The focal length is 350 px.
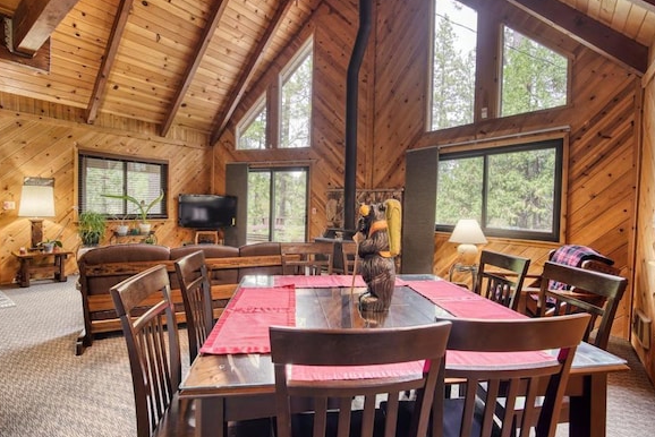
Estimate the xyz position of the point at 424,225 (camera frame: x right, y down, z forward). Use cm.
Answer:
(150, 11, 547)

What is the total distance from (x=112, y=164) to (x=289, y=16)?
4.21 meters

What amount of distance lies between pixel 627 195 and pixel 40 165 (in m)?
7.84

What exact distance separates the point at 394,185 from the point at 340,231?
127 centimetres

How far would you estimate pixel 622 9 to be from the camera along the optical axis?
121 inches

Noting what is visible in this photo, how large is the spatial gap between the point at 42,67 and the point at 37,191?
6.89ft

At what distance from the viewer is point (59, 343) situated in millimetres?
3187

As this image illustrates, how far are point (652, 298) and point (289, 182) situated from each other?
18.3 feet

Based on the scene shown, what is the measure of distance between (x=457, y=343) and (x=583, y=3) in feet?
13.5

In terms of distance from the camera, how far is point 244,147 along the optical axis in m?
7.54

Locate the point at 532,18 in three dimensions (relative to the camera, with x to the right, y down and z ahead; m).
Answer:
(2.49, -2.43, 4.27)

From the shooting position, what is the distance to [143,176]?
6853 millimetres

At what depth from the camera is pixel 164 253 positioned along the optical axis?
3194 mm

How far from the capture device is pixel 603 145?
3.76m

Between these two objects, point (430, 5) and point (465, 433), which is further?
point (430, 5)

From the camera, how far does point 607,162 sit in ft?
12.2

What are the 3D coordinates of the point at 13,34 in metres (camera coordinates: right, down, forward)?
(-3.02, -1.77, 3.37)

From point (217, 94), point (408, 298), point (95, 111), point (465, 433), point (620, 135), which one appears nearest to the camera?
point (465, 433)

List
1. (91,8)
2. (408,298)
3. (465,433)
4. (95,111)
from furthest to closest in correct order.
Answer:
(95,111) → (91,8) → (408,298) → (465,433)

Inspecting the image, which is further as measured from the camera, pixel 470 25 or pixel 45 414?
pixel 470 25

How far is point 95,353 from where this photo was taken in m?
2.99

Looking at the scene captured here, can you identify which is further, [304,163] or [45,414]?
[304,163]

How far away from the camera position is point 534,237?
14.2ft
